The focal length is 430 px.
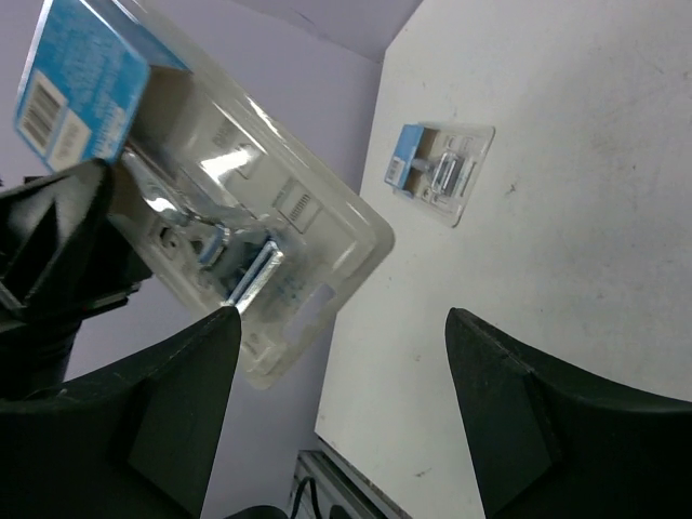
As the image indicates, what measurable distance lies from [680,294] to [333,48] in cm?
77.5

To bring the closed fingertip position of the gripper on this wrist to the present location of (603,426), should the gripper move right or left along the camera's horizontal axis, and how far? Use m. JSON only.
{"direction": "right", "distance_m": 0.038}

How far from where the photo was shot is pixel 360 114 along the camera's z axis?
831mm

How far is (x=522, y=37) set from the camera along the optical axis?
395mm

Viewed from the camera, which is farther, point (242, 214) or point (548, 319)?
point (548, 319)

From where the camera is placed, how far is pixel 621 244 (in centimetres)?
24.8

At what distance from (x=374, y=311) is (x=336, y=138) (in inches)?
15.26

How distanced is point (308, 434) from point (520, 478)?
68.3 centimetres

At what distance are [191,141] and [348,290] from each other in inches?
3.71

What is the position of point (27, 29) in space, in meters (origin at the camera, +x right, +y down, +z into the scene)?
(-0.482, -0.348, 0.642)

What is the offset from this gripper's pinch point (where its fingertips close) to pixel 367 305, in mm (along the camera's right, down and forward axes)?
(35, 47, 445)

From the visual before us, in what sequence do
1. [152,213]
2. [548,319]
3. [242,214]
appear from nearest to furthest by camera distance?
[242,214], [152,213], [548,319]

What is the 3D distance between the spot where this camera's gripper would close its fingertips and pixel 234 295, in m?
0.059

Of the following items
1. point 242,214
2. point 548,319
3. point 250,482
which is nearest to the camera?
point 242,214

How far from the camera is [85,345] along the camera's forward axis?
24.36 inches

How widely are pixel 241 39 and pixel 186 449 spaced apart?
2.664ft

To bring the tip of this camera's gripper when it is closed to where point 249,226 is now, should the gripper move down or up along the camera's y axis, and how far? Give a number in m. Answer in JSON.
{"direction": "up", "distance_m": 0.032}

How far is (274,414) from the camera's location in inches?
27.51

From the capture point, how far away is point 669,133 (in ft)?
0.774

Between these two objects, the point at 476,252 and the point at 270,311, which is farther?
the point at 476,252

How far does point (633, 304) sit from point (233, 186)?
0.220 m

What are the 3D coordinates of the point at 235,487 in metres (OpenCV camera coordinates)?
(-0.172, 0.362, 0.667)

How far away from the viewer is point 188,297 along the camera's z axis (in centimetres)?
20.2

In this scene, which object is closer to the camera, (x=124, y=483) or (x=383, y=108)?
(x=124, y=483)

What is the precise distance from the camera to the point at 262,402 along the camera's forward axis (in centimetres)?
69.4

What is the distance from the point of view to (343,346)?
2.116ft

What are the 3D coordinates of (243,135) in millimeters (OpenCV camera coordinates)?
(-41, -50, 174)
